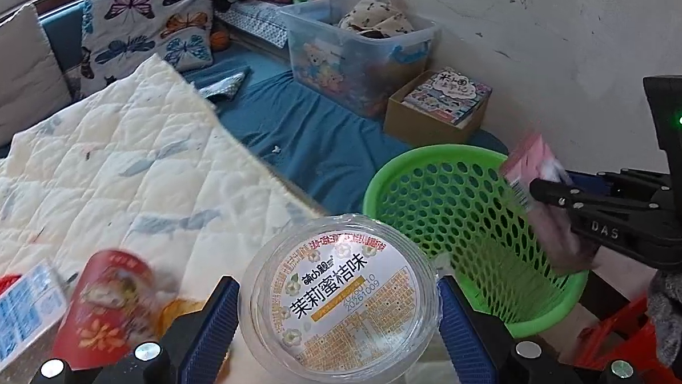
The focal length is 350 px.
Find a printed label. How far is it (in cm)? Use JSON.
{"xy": [343, 292], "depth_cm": 12.3}
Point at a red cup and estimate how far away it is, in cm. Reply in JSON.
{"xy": [112, 315], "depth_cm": 15.6}
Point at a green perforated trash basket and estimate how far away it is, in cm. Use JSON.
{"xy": [448, 196], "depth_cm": 48.8}
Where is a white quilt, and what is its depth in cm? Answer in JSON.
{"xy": [137, 168], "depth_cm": 34.3}
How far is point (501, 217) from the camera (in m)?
0.47
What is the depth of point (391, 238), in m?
0.13
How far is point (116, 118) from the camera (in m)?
0.40
